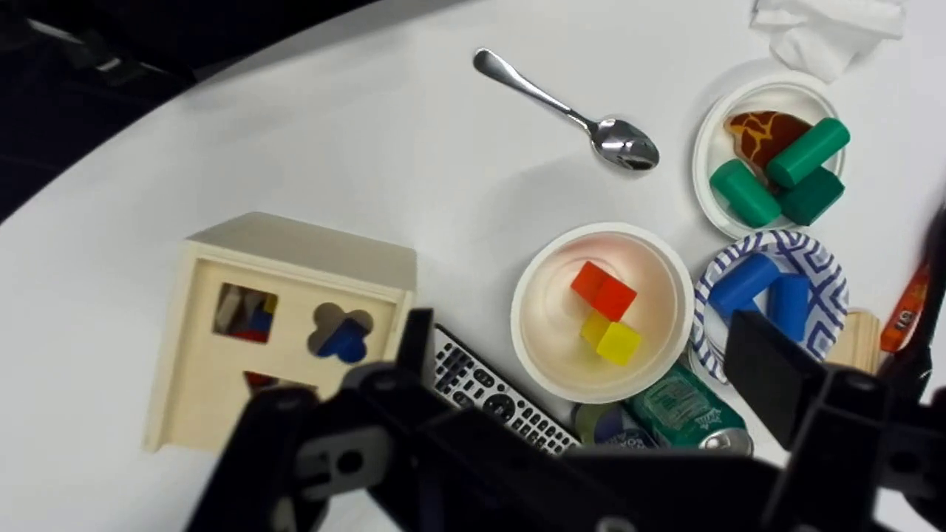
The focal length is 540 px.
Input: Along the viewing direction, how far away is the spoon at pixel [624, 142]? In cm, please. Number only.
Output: 45.4
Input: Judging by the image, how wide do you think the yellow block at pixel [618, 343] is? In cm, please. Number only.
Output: 2.9
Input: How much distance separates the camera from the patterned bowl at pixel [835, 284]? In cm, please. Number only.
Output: 47.6
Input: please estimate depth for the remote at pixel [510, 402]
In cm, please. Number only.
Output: 49.4
